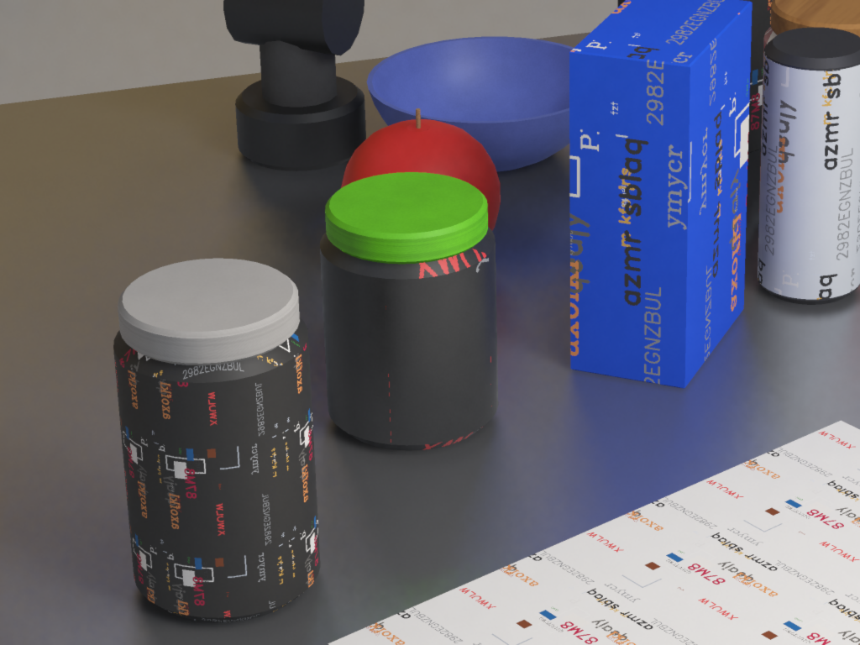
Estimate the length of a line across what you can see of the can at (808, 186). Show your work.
True span ~ 14.0 cm
Opposite edges: (808, 28), (808, 304)
Apparent span = 304 - 28 = 276 px
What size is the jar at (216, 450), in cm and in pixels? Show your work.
True span ~ 15.0 cm
Opposite edges: (206, 258), (225, 621)
Apparent span = sqrt((225 - 206)**2 + (621 - 258)**2) = 363 px
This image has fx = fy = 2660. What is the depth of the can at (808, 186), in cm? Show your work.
Distance from the camera = focal length * true span / apparent span = 2660 * 14.0 / 276 = 134.9 cm
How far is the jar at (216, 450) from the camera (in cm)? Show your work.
Distance from the camera = focal length * true span / apparent span = 2660 * 15.0 / 363 = 109.9 cm
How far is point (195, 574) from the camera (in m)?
1.089
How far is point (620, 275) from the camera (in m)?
1.269
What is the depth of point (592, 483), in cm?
120.2
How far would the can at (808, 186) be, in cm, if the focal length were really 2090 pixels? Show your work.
Distance from the camera = focal length * true span / apparent span = 2090 * 14.0 / 276 = 106.0 cm
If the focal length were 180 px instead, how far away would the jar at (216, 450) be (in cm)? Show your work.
Distance from the camera = focal length * true span / apparent span = 180 * 15.0 / 363 = 7.4 cm
